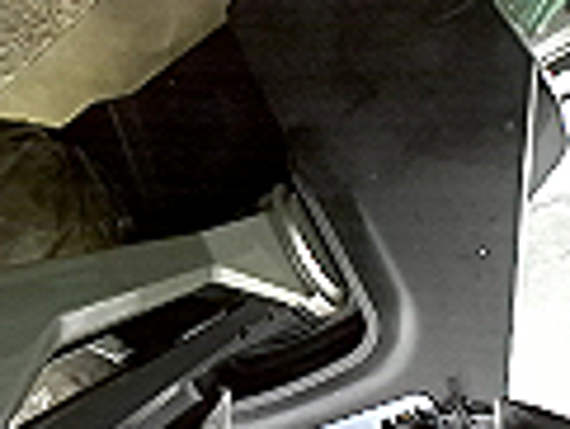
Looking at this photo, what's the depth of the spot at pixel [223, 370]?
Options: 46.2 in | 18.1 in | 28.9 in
18.1 in

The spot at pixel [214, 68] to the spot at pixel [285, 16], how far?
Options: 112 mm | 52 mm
112 mm

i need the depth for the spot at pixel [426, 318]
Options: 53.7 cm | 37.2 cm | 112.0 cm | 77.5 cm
37.2 cm

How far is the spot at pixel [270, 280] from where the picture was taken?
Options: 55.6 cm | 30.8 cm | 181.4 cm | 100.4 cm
30.8 cm

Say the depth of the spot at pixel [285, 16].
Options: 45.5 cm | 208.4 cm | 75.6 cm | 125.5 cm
45.5 cm

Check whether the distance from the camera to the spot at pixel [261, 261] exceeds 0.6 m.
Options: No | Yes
No

